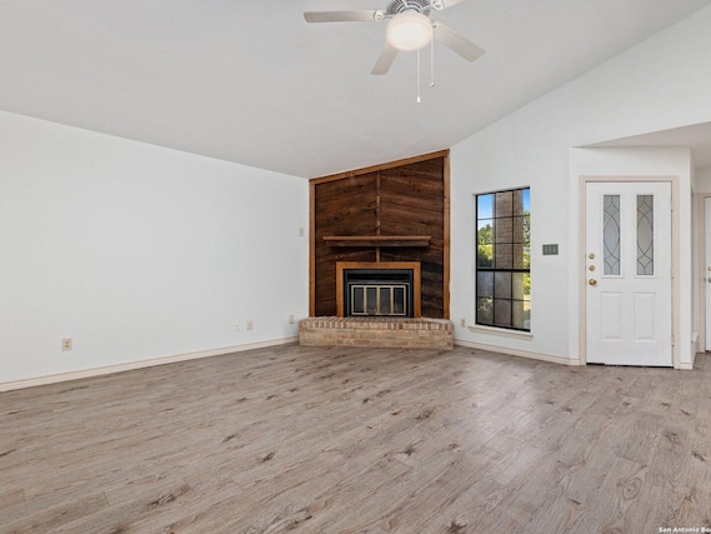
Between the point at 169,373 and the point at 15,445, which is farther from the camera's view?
the point at 169,373

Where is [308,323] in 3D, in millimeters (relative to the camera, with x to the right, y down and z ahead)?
(-662, 791, 4973)

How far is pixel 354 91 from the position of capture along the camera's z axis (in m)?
3.27

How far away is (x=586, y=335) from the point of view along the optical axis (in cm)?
378

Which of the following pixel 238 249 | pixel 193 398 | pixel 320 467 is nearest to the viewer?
pixel 320 467

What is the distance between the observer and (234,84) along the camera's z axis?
9.76 ft

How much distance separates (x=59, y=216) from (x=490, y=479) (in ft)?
13.9

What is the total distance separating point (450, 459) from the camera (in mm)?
1953

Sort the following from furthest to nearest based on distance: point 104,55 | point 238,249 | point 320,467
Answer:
point 238,249 > point 104,55 > point 320,467

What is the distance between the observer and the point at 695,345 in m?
4.07

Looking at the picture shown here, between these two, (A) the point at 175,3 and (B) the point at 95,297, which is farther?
(B) the point at 95,297

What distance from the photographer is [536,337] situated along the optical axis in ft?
13.2

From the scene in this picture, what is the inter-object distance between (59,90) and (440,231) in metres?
4.20

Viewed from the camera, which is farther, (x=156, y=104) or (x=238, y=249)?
(x=238, y=249)

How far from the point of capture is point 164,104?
3176 mm

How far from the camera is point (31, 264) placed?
10.9 ft

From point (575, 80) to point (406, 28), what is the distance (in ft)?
9.48

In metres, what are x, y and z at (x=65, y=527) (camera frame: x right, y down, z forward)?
(-1.23, 1.10, 1.53)

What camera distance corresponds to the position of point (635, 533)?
140 cm

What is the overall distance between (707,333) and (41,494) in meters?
6.48

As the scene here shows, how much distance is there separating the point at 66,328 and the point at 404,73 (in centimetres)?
399

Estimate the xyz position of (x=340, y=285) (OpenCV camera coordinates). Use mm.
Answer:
(-221, 283, 5353)

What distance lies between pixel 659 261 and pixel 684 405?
1.67 m
